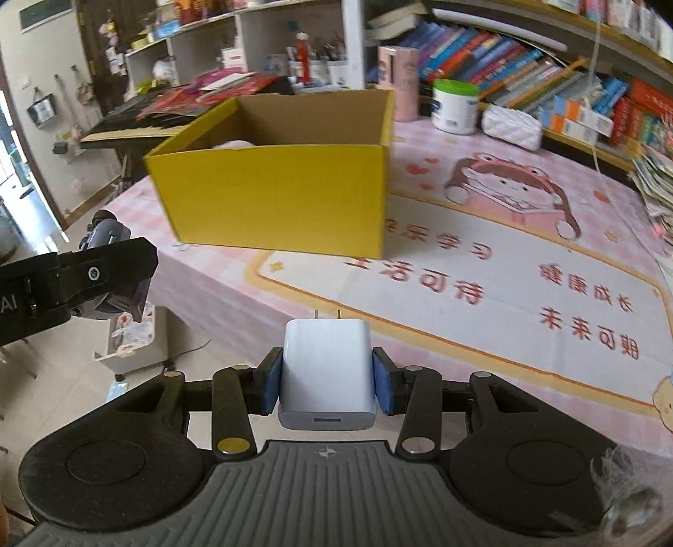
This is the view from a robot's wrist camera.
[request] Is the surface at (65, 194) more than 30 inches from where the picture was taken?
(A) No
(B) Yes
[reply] (B) Yes
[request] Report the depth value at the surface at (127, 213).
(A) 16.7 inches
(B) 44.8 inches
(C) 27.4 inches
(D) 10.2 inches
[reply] (A) 16.7 inches
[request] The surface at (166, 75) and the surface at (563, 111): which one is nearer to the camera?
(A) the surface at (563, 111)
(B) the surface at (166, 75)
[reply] (A) the surface at (563, 111)
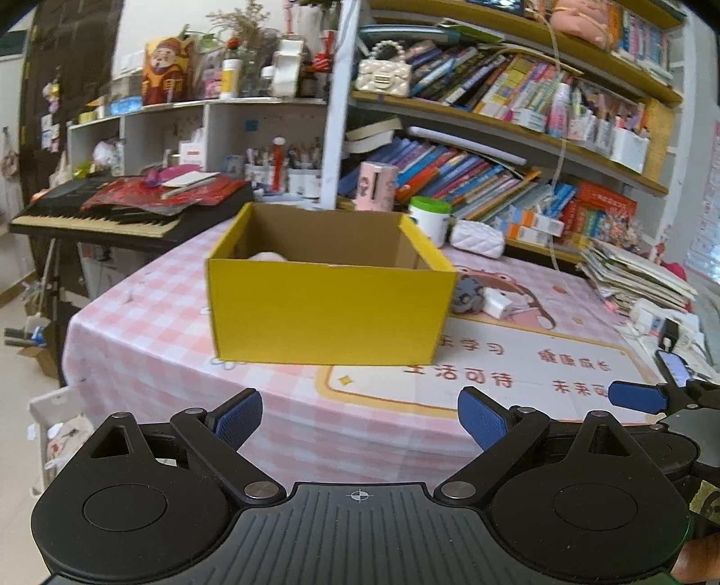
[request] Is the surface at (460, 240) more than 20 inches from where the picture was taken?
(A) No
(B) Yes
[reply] (B) Yes
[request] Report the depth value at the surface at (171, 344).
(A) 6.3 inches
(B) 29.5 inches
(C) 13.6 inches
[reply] (C) 13.6 inches
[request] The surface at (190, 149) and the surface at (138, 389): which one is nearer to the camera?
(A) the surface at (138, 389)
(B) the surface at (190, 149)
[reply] (A) the surface at (138, 389)
